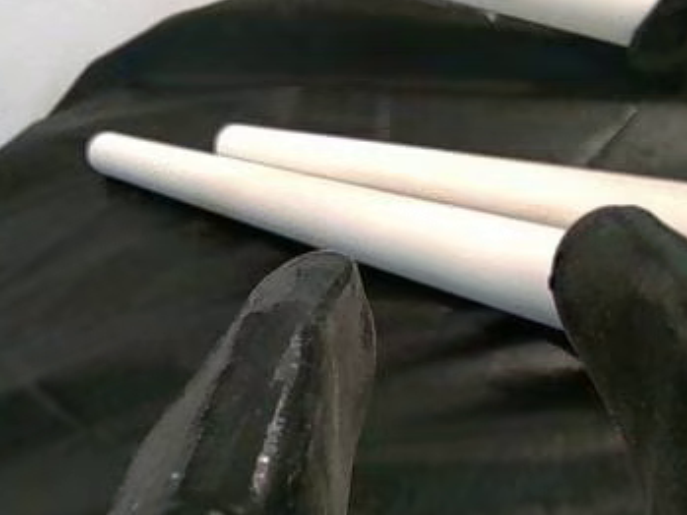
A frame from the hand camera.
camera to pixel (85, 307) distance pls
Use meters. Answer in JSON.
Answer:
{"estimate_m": 0.434}
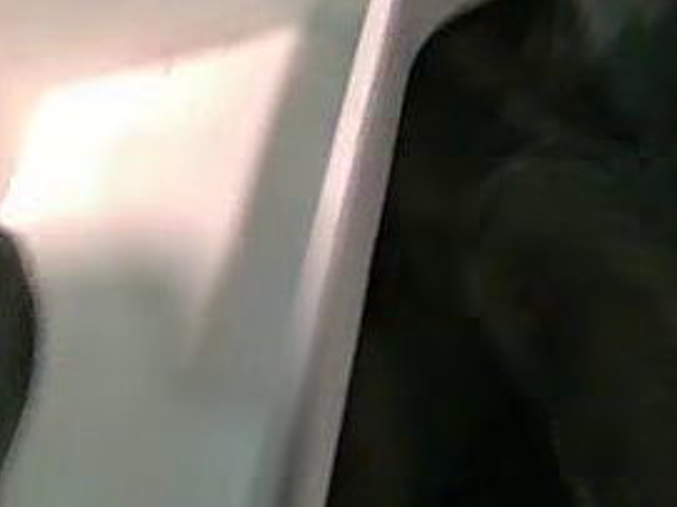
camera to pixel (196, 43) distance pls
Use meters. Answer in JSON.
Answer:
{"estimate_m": 0.158}
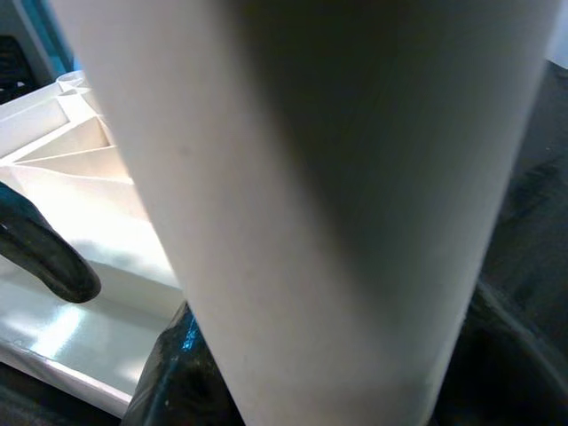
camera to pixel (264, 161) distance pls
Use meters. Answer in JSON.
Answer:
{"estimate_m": 0.048}
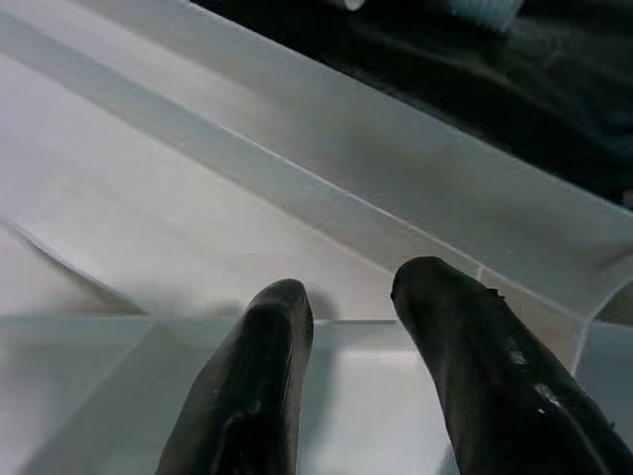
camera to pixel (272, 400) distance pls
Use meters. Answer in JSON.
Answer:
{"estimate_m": 0.061}
